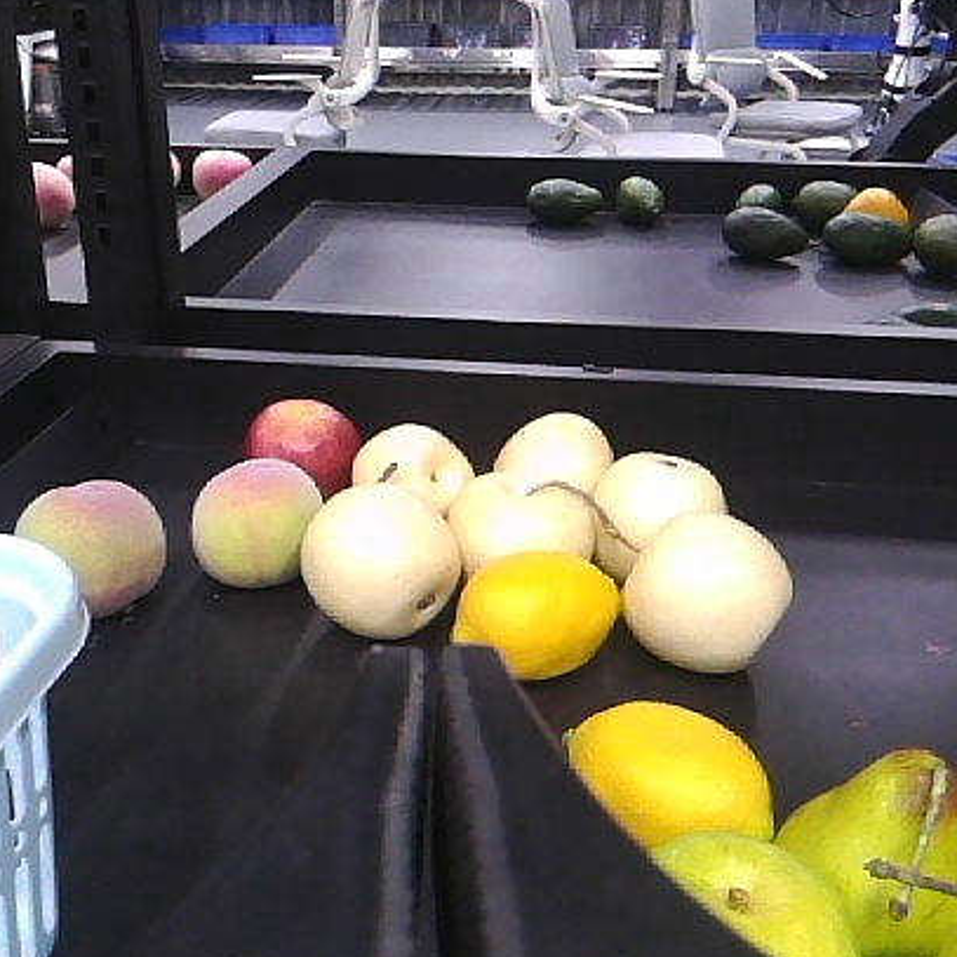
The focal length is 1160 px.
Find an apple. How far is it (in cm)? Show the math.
Position in the image: (379, 560)
Edge pixels: (324, 505), (434, 615)
Size in the image = √((434 − 324)² + (615 − 505)²) = 156 px
Actual size ≈ 8.3 cm
Distance from the camera = focal length × actual size / size in the image = 1160 × 8.3 / 156 = 61.7 cm
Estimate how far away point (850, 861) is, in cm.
40.8
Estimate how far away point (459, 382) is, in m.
0.825
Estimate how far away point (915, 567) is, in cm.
70.8
